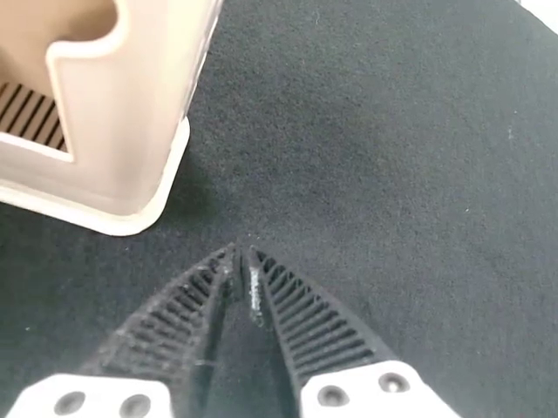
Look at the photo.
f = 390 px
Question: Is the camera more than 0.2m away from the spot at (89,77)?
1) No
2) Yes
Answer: 1

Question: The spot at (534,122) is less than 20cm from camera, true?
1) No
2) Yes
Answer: 1

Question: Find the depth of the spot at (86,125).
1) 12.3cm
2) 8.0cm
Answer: 1

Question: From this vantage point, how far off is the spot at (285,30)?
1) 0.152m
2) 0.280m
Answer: 2

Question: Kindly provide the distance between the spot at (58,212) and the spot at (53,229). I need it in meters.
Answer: 0.008m

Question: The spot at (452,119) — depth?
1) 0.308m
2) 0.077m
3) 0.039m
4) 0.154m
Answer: 1

